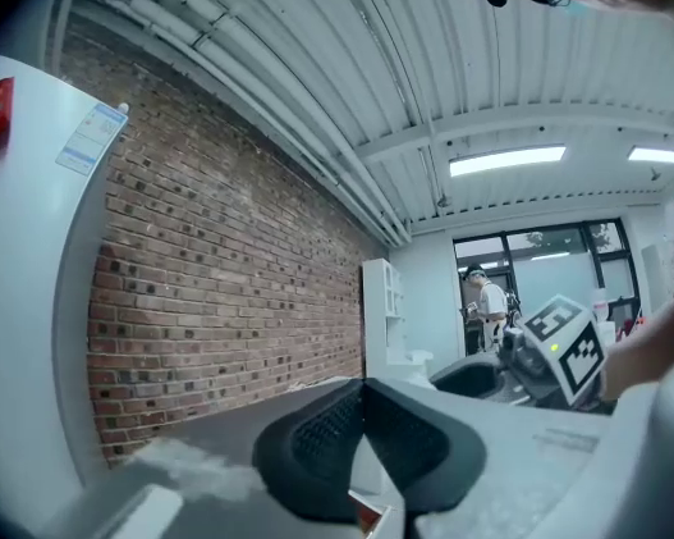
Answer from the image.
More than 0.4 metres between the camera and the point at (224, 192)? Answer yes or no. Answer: yes
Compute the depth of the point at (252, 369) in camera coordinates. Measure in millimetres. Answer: 936 millimetres
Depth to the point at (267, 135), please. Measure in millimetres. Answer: 1289 millimetres
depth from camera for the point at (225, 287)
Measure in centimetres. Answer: 91.8 centimetres
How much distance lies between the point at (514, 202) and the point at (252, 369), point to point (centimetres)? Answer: 386.9 centimetres
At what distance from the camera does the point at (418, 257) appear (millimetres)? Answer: 3037 millimetres
